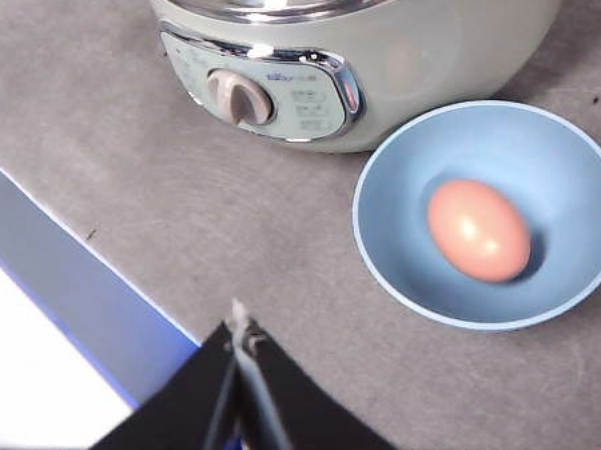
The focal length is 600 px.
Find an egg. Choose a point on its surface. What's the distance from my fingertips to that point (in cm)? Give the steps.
Where the fingertips would meet: pixel (239, 334), depth ≈ 13.4 cm
Egg: pixel (477, 227), depth ≈ 30.5 cm
Forward = object depth - fingertip depth = 30.5 - 13.4 = 17.1 cm
Right of the fingertips ≈ 12.0 cm
Down from the fingertips ≈ -2.1 cm
Straight-line distance = sqrt(forward^2 + right^2 + down^2) = sqrt(17.1^2 + 12.0^2 + (-2.1)^2) = 21.0 cm
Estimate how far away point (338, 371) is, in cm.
33.2
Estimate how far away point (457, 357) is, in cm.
31.7
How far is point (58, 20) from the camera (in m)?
0.539
